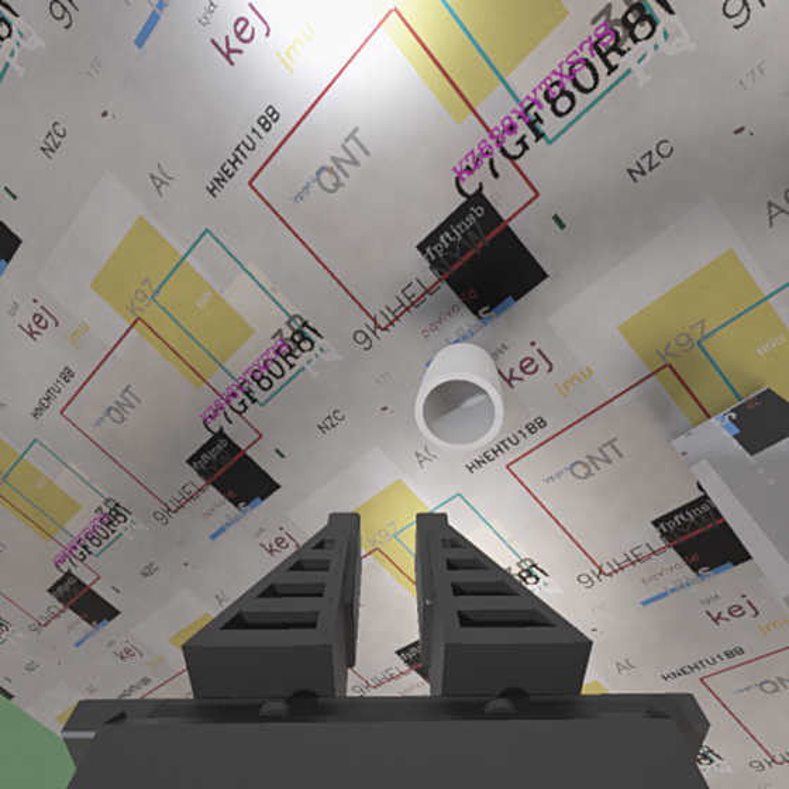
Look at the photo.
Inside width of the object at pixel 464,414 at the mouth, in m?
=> 0.026 m
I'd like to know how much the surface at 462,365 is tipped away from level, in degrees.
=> 90°
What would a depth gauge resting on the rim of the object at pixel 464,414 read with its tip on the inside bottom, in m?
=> 0.032 m
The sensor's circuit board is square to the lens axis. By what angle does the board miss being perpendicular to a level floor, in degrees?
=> 64°
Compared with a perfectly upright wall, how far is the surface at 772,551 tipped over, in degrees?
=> 0°
